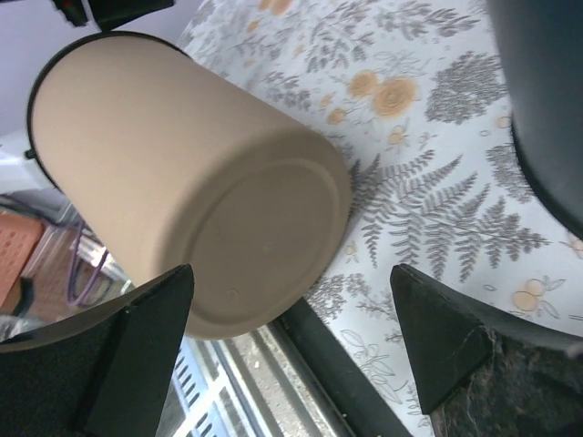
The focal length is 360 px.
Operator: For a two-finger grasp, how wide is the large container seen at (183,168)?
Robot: 128 mm
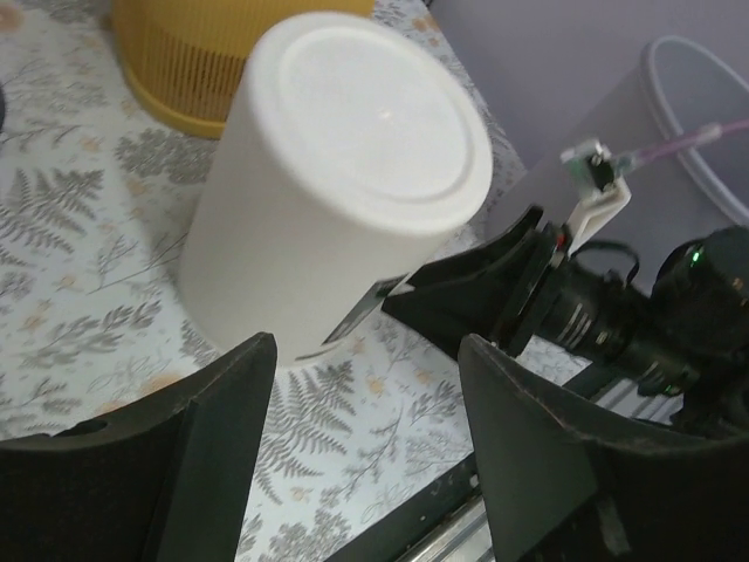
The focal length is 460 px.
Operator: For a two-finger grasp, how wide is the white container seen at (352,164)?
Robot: 146 mm
